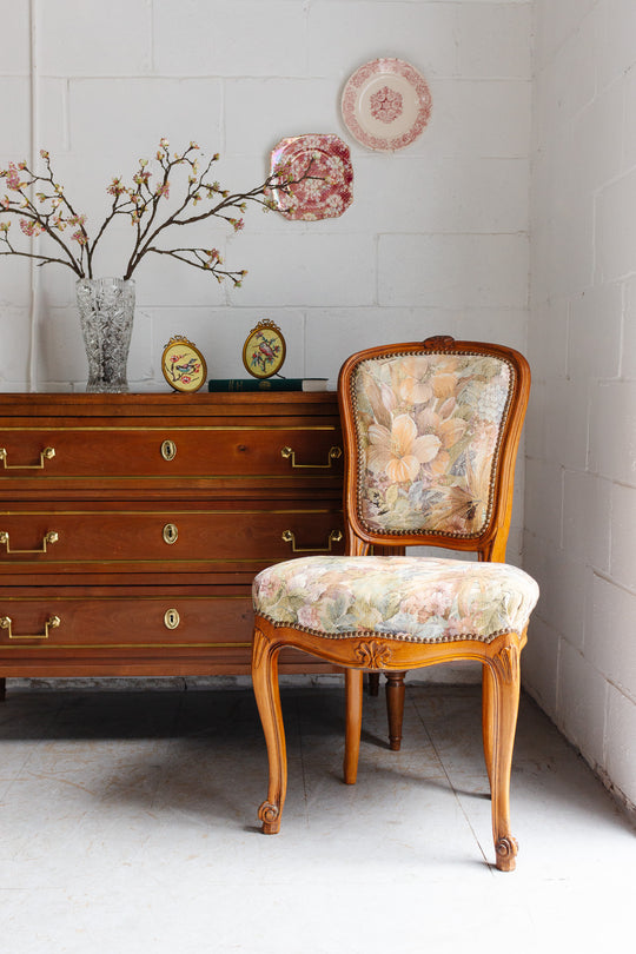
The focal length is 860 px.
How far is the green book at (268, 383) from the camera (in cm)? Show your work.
Edge pixels: (207, 384), (328, 384)
Real span ~ 34.0 cm
Span in the image = 328 - 207 = 121 px
Depth = focal length * real span / span in the image = 860 * 34.0 / 121 = 241.7 cm
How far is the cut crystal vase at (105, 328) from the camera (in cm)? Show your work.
Edge pixels: (107, 278), (107, 393)
Real span ~ 32.7 cm
Span in the image = 393 - 278 = 115 px
Depth = focal length * real span / span in the image = 860 * 32.7 / 115 = 244.5 cm
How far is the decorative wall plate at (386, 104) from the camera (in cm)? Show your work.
Edge pixels: (386, 57), (385, 151)
Real span ~ 30.3 cm
Span in the image = sqrt((386 - 385)**2 + (151 - 57)**2) = 94 px
Depth = focal length * real span / span in the image = 860 * 30.3 / 94 = 277.2 cm
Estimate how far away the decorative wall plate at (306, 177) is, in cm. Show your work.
Edge pixels: (311, 134), (311, 221)
Real span ~ 28.4 cm
Span in the image = 221 - 134 = 87 px
Depth = focal length * real span / span in the image = 860 * 28.4 / 87 = 280.7 cm
